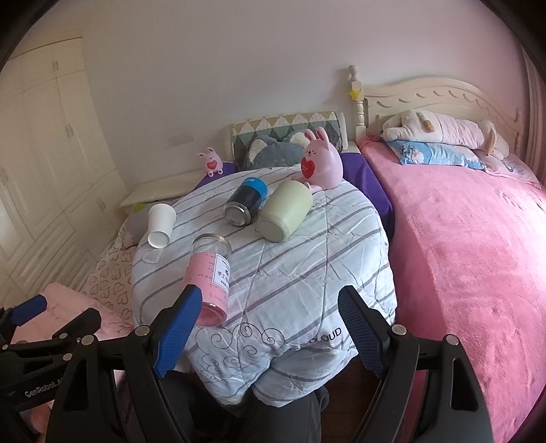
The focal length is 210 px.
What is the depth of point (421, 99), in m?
0.874
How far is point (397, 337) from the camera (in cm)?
6.8
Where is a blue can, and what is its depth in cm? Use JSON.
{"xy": [241, 208], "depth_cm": 40.9}
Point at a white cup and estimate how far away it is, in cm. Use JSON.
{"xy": [162, 216], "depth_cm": 43.6}
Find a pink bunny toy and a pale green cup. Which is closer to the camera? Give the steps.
Pink bunny toy: pixel (321, 162), depth: about 45.0 cm
Pale green cup: pixel (285, 210), depth: about 35.1 cm
Comparison: 35.1 < 45.0
Closer: pale green cup
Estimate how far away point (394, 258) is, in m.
0.627
